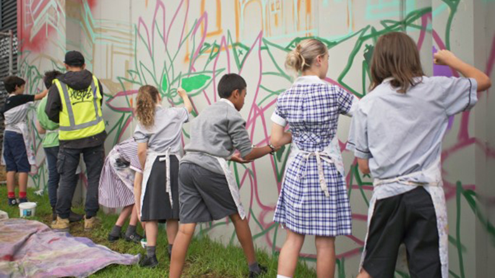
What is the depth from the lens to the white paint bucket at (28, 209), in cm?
573.4
